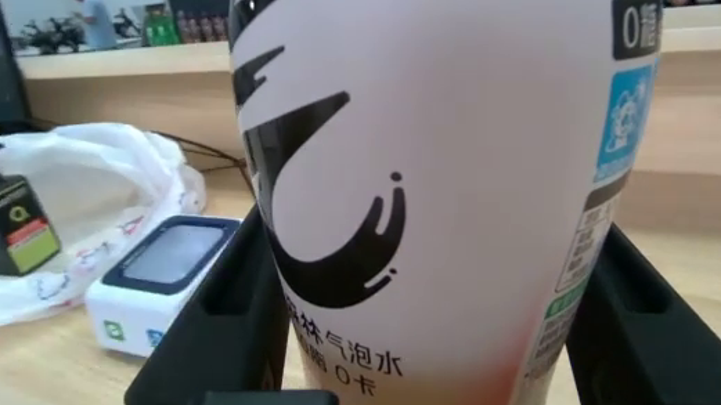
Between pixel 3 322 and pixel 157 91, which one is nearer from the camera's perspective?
pixel 3 322

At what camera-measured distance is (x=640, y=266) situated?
0.09m

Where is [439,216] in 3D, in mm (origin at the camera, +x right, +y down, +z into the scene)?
(11, 2, 61)

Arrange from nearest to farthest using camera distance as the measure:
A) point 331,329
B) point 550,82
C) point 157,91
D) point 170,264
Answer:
point 550,82 < point 331,329 < point 170,264 < point 157,91

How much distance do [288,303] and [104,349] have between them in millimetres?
372

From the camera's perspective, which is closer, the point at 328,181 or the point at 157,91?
the point at 328,181

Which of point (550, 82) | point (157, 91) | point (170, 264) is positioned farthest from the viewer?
point (157, 91)

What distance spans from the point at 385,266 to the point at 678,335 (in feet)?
0.17

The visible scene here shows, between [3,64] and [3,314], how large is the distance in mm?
513

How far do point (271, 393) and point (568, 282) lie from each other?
4.8 cm

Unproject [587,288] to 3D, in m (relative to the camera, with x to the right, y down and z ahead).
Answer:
(0.045, 0.017, 0.088)

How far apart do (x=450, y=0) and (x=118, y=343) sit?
39.7 centimetres

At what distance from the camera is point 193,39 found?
7.566 ft

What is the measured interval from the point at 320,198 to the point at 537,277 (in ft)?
0.11

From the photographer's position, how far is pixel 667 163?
0.47 metres

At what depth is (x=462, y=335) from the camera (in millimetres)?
70

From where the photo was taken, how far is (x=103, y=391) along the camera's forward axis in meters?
0.35

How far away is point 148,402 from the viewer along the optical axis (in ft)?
0.22

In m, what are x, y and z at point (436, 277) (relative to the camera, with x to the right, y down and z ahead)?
(0.011, 0.011, 0.065)

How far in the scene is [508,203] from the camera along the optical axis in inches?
2.34

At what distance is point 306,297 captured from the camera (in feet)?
0.26

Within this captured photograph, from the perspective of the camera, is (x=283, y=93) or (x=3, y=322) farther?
(x=3, y=322)

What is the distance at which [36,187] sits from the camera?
0.57 m
